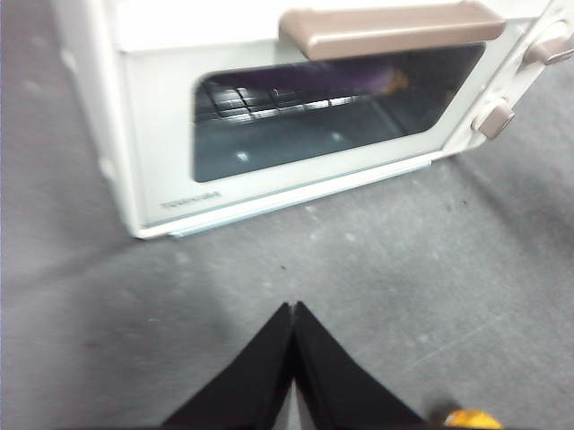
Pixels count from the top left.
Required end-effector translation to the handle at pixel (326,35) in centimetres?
Right 1.4 centimeters, then up 8.3 centimeters, then forward 9.8 centimeters.
